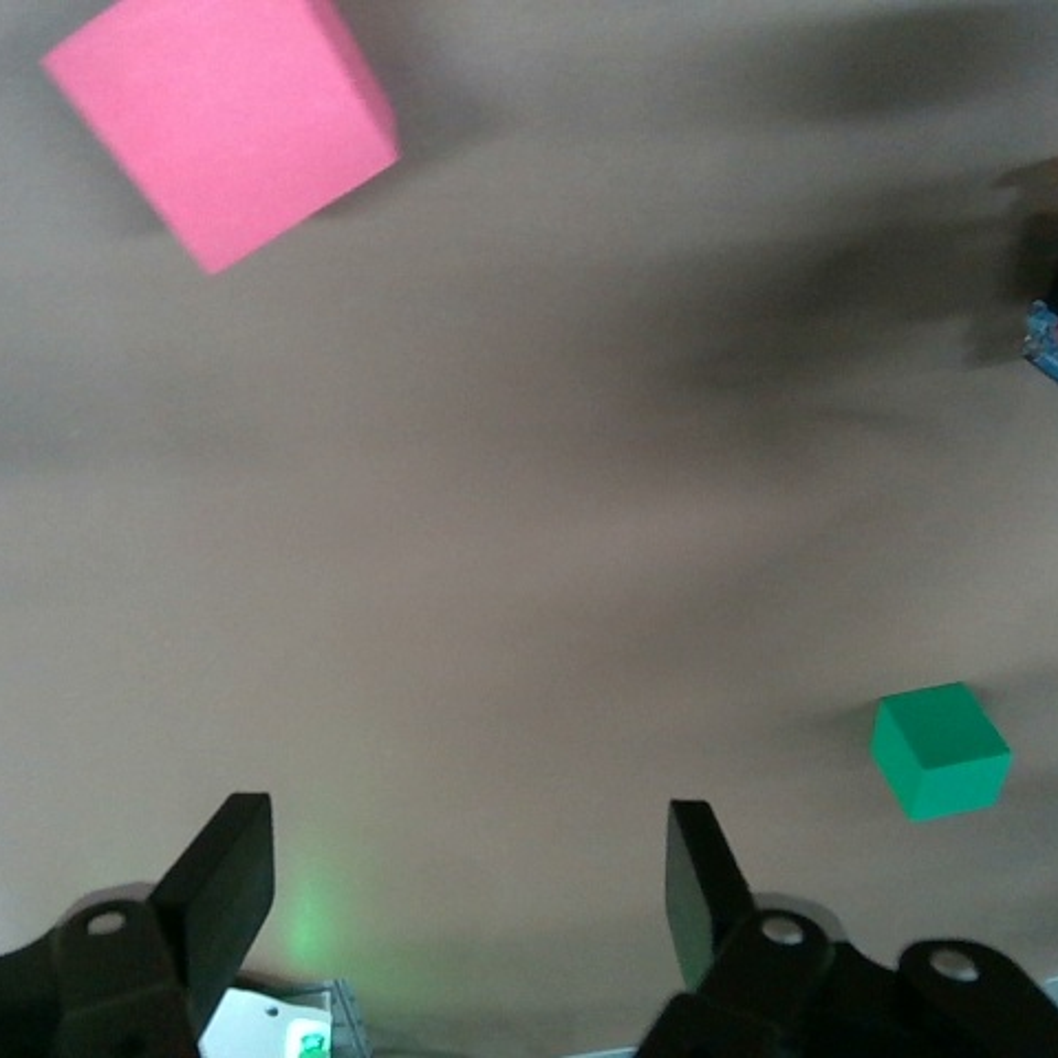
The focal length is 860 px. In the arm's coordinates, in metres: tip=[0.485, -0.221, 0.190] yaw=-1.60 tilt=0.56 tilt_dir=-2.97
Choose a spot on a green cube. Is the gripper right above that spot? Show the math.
Green cube: pixel (944, 759)
Going straight down, the gripper lands at: (427, 400)
Offset right in the picture ≈ 0.250 m
Offset up in the picture ≈ -0.213 m
Picture right, in the arm's axes = (cos(yaw), sin(yaw)) = (cos(-1.60), sin(-1.60)) = (-0.029, -1.000)
Picture up, in the arm's axes = (-sin(yaw), cos(yaw)) = (1.000, -0.029)
Move = offset right * picture right + offset up * picture up = 0.250 * (-0.029, -1.000) + (-0.213) * (1.000, -0.029) = (-0.220, -0.244) m
Goal = tip + move = (0.485, -0.221) + (-0.220, -0.244) = (0.265, -0.465) m
Length of the move = sqrt((-0.220)^2 + (-0.244)^2) = 0.329 m
Lined up (within 0.02 m)? 0.329 >= 0.02, so no
